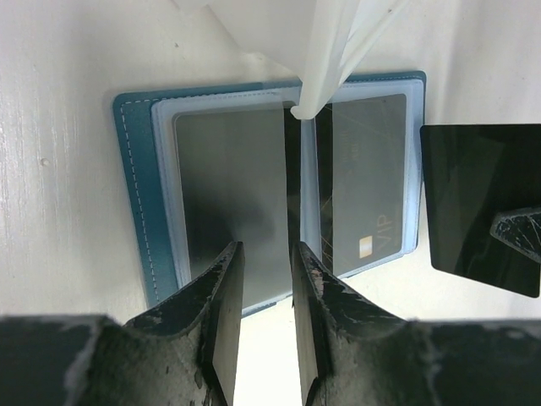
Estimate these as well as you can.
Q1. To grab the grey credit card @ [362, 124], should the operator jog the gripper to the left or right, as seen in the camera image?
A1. right

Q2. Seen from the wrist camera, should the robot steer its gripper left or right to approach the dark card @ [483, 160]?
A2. right

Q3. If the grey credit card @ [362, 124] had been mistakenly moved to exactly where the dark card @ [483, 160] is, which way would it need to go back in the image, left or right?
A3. left

